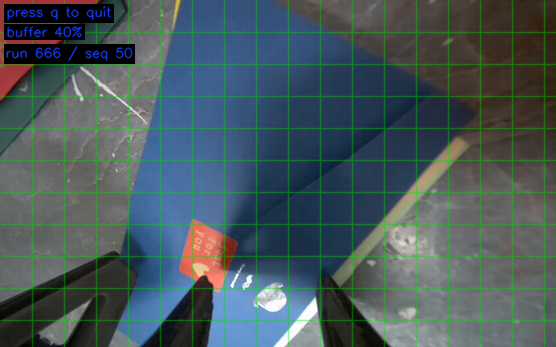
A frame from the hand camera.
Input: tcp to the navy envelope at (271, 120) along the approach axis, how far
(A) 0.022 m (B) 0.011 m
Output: A
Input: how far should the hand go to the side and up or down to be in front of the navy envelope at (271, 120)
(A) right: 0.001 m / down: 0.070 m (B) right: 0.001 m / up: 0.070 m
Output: B
